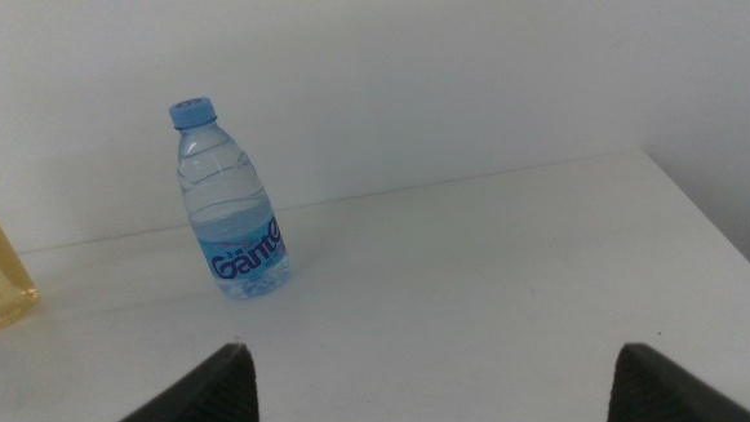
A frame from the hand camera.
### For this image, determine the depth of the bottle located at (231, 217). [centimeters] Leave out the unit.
46.9

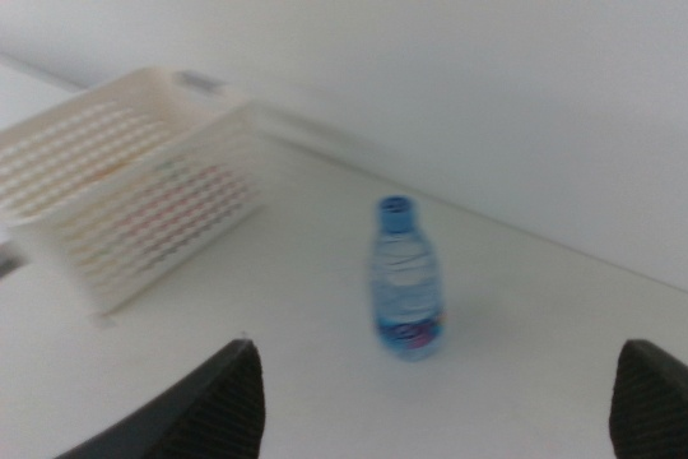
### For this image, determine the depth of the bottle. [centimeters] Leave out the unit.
46.7

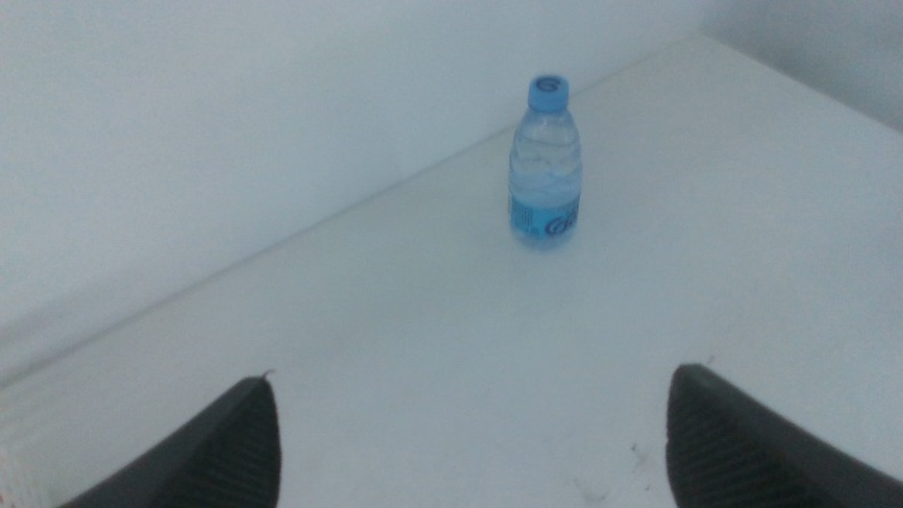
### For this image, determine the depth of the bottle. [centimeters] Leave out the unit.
53.2

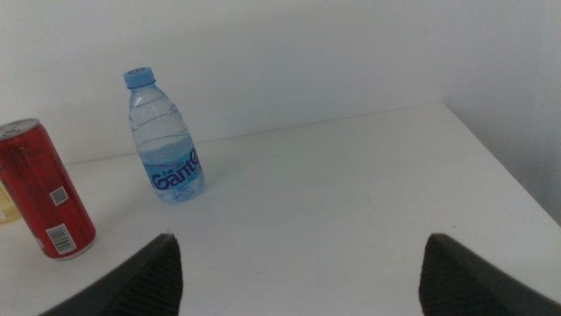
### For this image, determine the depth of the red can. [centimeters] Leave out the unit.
39.9

